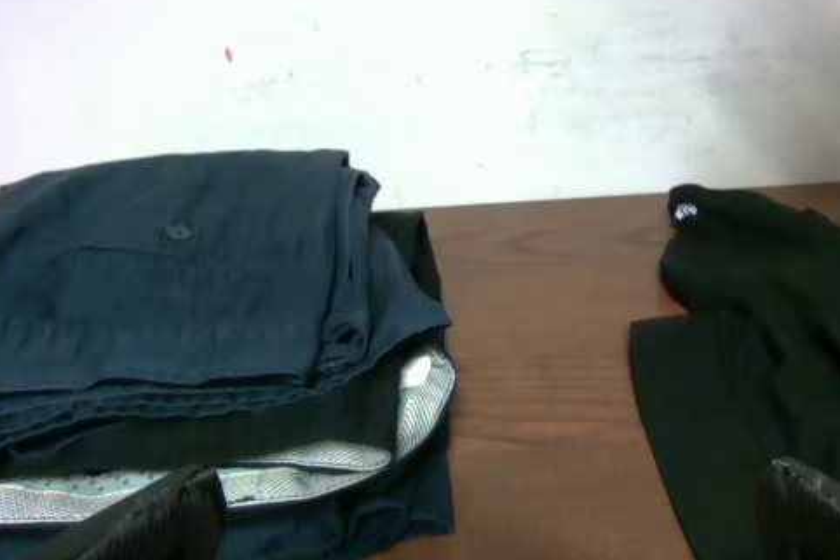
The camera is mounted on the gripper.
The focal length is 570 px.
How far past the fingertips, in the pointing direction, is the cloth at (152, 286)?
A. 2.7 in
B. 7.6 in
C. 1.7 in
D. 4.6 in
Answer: B. 7.6 in
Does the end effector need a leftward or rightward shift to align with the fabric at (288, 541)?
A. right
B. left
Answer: B. left
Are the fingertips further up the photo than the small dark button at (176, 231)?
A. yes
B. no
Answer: B. no
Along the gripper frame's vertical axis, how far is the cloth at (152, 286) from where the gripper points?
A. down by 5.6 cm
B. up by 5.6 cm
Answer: A. down by 5.6 cm
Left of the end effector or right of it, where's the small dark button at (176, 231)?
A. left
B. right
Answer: A. left
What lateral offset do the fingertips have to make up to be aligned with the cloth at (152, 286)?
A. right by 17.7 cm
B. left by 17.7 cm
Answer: B. left by 17.7 cm
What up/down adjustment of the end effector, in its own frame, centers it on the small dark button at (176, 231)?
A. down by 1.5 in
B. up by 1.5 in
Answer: A. down by 1.5 in
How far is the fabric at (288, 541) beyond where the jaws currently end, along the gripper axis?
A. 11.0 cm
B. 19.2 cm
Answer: A. 11.0 cm
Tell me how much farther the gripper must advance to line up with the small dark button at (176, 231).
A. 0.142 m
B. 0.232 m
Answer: B. 0.232 m
